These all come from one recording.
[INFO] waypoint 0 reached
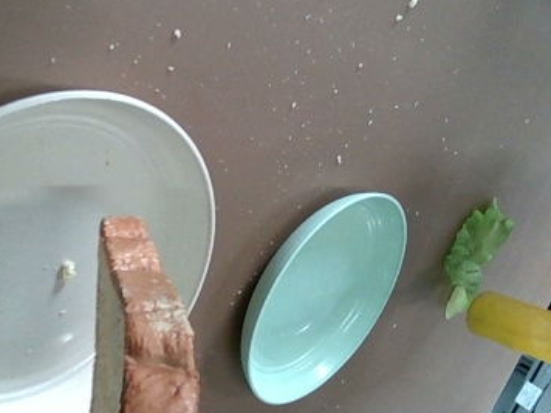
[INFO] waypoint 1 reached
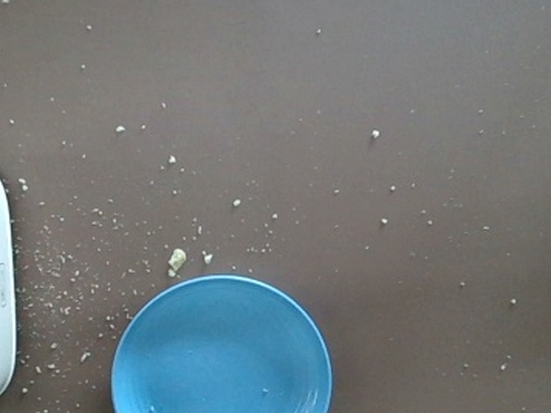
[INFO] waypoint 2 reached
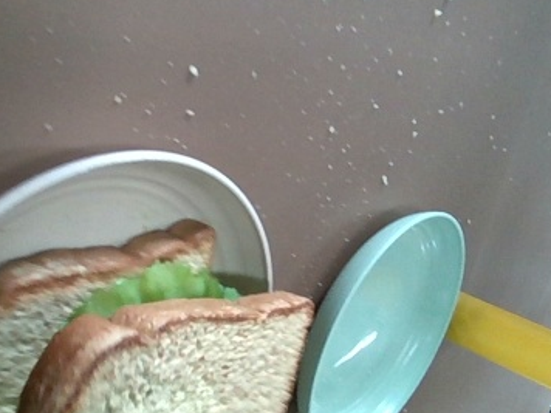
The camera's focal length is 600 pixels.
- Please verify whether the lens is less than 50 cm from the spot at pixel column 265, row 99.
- Yep.
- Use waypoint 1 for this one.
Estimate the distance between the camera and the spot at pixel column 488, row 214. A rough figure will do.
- ~58 cm.
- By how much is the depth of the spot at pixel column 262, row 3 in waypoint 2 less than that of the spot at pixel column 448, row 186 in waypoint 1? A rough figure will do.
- 29 cm.
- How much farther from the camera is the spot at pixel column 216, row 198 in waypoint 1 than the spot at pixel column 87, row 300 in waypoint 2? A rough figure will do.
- 32 cm.
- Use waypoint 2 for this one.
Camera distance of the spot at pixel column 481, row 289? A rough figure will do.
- ~70 cm.
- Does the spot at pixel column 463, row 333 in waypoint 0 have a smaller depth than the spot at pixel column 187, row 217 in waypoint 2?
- Nope.
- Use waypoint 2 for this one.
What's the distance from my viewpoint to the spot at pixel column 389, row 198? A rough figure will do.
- ~45 cm.
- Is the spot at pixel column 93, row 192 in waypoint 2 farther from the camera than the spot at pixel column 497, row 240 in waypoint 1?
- Nope.
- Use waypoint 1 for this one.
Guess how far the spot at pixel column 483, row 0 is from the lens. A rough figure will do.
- ~58 cm.
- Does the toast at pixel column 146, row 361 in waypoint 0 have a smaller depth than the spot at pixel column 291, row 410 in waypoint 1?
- Yep.
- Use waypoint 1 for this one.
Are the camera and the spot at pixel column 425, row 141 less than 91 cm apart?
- Yep.
